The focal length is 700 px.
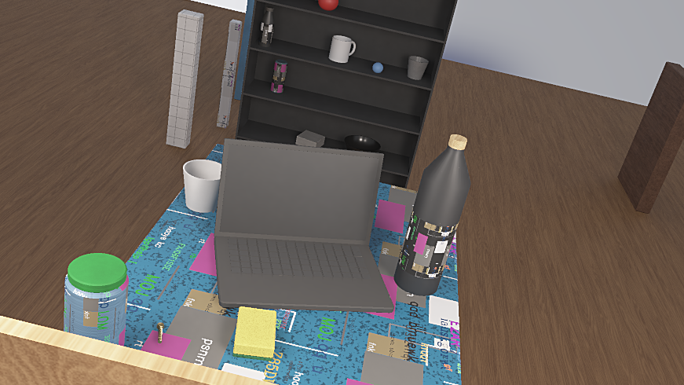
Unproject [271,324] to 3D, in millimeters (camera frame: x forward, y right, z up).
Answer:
(1129, -114, -213)

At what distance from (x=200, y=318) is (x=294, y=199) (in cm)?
32.6

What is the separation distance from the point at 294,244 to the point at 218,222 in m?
0.153

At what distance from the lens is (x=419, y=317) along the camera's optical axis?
4.174ft

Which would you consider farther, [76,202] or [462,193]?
[76,202]

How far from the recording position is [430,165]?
1.258 meters

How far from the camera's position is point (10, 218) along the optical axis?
2.474 meters

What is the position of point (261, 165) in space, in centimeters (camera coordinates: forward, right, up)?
(133.7, -15.2, 5.2)

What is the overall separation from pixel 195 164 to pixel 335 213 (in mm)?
316

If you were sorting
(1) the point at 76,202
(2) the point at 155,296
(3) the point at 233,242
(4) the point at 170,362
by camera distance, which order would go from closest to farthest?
1. (4) the point at 170,362
2. (2) the point at 155,296
3. (3) the point at 233,242
4. (1) the point at 76,202

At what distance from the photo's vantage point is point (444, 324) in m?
1.270

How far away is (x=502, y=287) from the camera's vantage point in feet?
8.908

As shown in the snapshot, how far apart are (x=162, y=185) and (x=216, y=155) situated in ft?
4.201

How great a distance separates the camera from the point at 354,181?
4.563 ft

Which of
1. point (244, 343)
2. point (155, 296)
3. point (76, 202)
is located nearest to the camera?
point (244, 343)

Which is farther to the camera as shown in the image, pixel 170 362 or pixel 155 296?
pixel 155 296

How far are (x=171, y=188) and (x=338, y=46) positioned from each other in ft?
2.937

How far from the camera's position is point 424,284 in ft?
4.338

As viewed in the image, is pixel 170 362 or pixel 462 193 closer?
pixel 170 362

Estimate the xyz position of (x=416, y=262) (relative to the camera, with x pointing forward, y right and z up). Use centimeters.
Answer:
(130.5, 13.8, -13.0)

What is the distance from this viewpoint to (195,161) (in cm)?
146.1

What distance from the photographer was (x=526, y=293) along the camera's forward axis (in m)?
2.715

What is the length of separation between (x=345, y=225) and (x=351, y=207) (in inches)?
1.47
